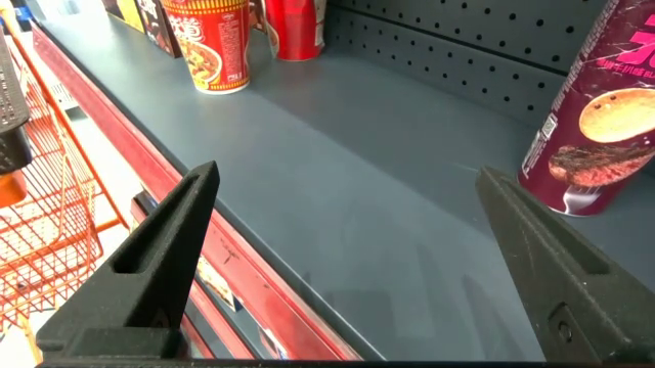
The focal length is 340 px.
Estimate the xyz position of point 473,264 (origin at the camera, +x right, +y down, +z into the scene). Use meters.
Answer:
(0.103, 0.057, 0.234)

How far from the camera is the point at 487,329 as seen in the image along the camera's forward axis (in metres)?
0.201

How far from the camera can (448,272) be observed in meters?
0.229

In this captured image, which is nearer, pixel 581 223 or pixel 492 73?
pixel 581 223

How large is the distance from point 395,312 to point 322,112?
231 mm

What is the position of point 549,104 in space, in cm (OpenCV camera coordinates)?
(22.8, -8.0, 34.1)

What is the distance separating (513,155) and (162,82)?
0.407 m

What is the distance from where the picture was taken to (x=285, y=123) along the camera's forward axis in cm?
35.4

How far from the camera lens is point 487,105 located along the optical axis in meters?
0.383

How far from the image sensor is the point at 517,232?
9.7 cm

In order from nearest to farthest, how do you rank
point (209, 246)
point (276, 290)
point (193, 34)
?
1. point (276, 290)
2. point (209, 246)
3. point (193, 34)

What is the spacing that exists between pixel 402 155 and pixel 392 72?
0.181 m

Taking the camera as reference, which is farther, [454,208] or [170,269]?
[454,208]

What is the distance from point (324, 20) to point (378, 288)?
41.2 centimetres

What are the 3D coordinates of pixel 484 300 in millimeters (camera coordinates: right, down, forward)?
(102, 76, 215)

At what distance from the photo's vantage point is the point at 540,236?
87 millimetres

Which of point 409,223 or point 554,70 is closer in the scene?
point 409,223

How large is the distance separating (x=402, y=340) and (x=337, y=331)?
0.128ft

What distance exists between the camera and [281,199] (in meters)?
0.273

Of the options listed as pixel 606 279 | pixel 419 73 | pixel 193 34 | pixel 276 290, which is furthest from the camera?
pixel 419 73

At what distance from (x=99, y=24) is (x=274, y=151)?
487mm

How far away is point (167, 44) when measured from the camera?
46.2cm

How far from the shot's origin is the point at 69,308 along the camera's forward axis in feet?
0.217
